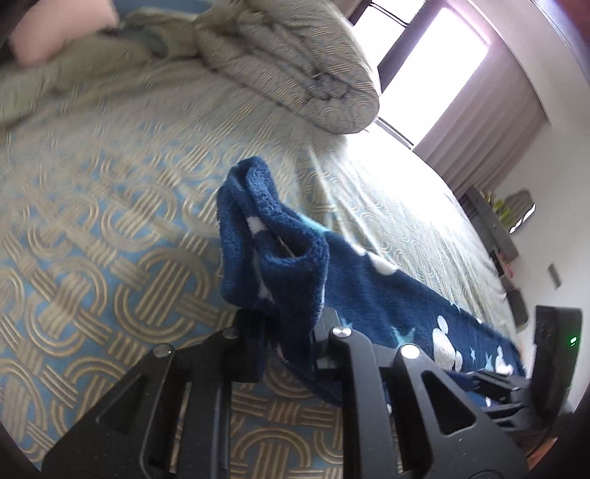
Depth of the rolled duvet near (295,66) from the viewer?
~49.6 centimetres
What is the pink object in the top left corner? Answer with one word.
Pillow
which is deeper the bed near (111,258) or the spot near (369,295)
the spot near (369,295)
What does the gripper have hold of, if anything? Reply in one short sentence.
It is gripping a dark blue fuzzy cloth with white and light blue shapes on it.
Estimate the camera's range to the spot at pixel (168,360).
~6.0 centimetres
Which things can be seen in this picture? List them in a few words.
Bed, patterned bedding, pink pillow, blue cloth, window, curtain, black gripper
Checking: how far is the spot at pixel (328,117) from my camera right now?
~55.3 centimetres
